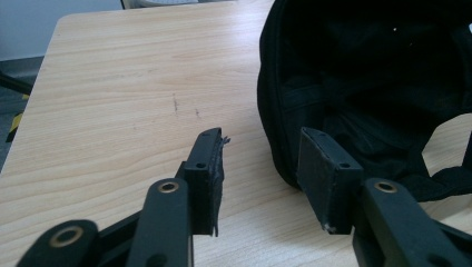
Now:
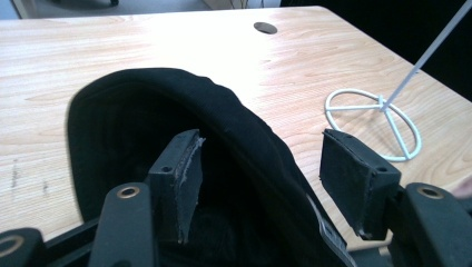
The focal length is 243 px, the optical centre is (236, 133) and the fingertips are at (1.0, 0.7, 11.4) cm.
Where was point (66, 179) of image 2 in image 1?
[211, 109]
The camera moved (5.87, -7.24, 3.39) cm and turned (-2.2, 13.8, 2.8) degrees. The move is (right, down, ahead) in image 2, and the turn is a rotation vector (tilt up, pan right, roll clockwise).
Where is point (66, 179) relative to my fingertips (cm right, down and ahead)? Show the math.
Match in image 1: (211, 109)
Lens distortion: small
With the camera's turn undone = (211, 109) rotated by (2.2, -13.8, -2.8) degrees = (147, 101)
Parallax in x = 147 - 66 = 81 px
Pixels from centre = 147 - 236 = -89 px
Depth = (focal length × move right - pixels from centre × move ahead) / parallax = (243 × 5.87 - (-89) × 3.39) / 81 = (1426.41 - (-301.71)) / 81 = 1728.12 / 81 = 21.3 cm
Right of the camera ≈ -15.1 cm
Down from the camera ≈ 4.1 cm
From the fingertips = (right, down, depth) - fingertips = (-15.1, 4.1, 21.3) - (1.0, 0.7, 11.4) = (-16.1, 3.4, 9.9) cm
Between the fingers? no
